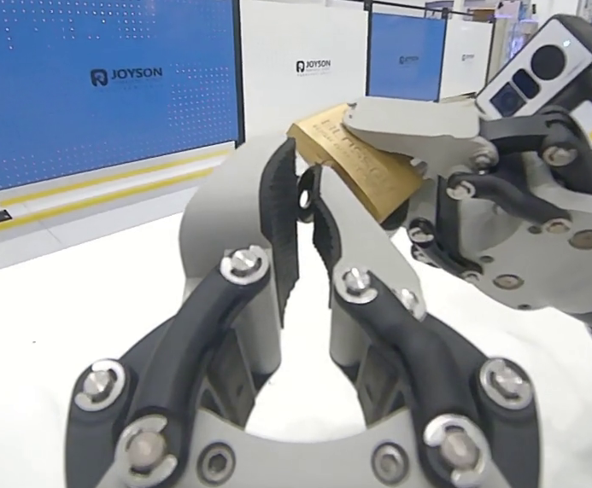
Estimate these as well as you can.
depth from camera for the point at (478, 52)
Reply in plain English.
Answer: Measured from the camera, the point at (478, 52) is 469 cm away.
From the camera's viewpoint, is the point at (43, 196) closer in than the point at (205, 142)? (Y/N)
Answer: Y
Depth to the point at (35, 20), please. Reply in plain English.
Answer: The image puts the point at (35, 20) at a depth of 171 cm.
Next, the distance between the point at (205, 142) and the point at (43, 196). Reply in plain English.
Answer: The distance from the point at (205, 142) to the point at (43, 196) is 97 cm.
